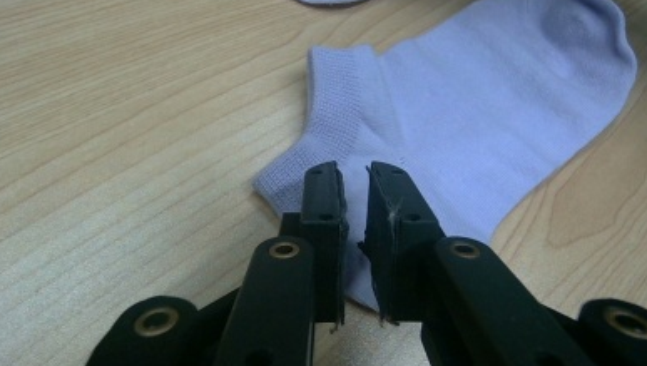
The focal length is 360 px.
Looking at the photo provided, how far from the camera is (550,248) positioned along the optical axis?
0.13m

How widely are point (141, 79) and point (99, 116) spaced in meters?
0.02

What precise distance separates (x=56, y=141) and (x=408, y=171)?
11.6cm

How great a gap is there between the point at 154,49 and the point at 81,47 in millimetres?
26

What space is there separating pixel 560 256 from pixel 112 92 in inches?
6.64

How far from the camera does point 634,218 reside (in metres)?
0.14

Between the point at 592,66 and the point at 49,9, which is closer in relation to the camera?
the point at 49,9

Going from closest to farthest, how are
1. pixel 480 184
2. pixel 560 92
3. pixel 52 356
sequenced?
pixel 52 356 → pixel 480 184 → pixel 560 92

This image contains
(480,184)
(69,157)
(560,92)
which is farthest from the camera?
(560,92)

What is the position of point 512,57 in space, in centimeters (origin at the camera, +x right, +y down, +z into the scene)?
(8.8, -5.8, 16.9)

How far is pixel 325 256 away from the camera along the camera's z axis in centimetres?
7.4

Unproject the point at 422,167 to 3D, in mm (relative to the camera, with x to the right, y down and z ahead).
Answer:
(35, -5, 130)

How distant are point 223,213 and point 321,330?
0.150ft

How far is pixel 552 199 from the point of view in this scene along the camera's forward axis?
140 millimetres

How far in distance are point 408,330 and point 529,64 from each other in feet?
0.45

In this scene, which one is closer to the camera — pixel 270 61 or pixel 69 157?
pixel 69 157

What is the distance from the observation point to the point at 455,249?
6.9cm

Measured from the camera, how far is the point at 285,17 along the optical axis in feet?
0.52

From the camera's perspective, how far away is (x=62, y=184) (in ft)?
0.35

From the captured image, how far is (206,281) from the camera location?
0.10 meters

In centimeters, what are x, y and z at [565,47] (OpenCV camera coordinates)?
(11.8, -6.6, 17.7)

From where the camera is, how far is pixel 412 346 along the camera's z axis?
0.344 feet
